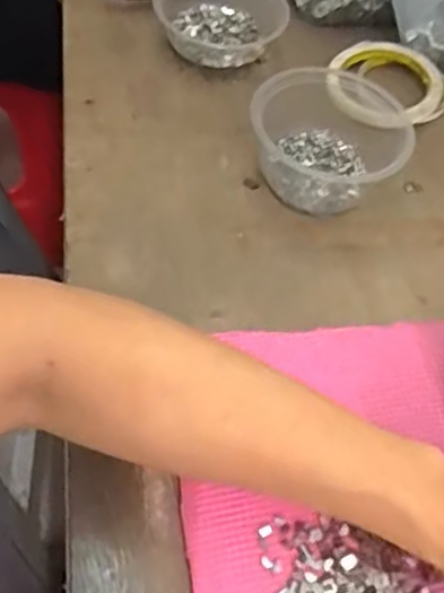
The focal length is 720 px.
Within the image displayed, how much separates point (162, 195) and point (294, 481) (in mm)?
247

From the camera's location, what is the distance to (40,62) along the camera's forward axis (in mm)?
962

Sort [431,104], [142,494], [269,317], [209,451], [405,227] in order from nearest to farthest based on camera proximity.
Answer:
1. [209,451]
2. [142,494]
3. [269,317]
4. [405,227]
5. [431,104]

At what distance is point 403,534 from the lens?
0.350m

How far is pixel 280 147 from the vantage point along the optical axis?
0.534 metres

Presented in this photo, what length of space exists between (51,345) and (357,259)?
10.78 inches

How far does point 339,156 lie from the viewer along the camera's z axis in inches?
21.38

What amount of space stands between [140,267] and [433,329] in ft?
0.636

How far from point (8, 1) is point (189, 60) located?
40.7cm

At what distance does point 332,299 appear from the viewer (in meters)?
0.491

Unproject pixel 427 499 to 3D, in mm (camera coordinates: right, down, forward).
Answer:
(96, 94, 351)

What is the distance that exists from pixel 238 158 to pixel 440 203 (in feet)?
0.521

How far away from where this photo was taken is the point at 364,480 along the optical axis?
34.6cm

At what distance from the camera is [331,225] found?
1.708 ft

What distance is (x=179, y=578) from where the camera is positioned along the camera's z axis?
38.0 cm

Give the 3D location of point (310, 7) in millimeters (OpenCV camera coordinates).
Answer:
(82, -267, 638)

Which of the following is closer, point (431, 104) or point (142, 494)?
point (142, 494)

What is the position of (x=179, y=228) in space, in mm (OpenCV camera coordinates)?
(-30, -48, 503)

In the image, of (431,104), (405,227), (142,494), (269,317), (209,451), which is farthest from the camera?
(431,104)

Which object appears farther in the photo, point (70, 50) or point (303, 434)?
point (70, 50)

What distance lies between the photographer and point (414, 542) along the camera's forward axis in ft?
1.150

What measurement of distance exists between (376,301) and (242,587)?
209mm

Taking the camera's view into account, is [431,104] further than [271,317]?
Yes
